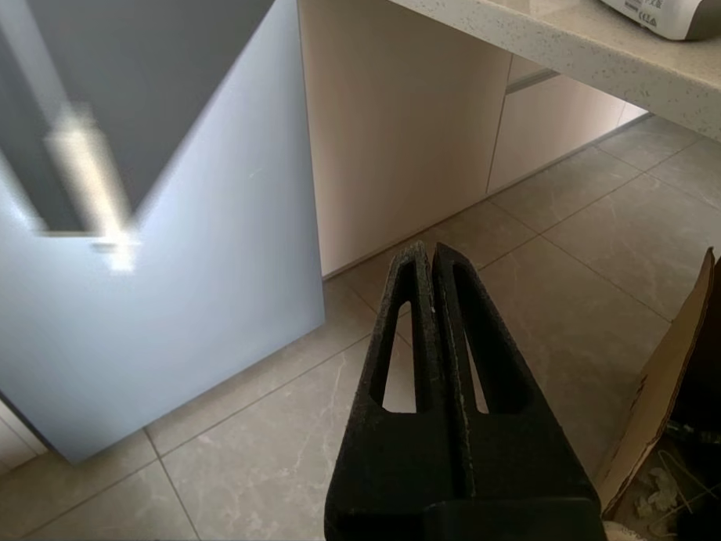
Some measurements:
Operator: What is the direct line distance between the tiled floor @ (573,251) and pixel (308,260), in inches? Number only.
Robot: 31.9
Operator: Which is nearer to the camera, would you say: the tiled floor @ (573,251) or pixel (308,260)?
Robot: pixel (308,260)
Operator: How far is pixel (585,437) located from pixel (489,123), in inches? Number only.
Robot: 31.6
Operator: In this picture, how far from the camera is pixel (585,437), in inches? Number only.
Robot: 41.7
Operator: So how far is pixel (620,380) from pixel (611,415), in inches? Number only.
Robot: 4.0
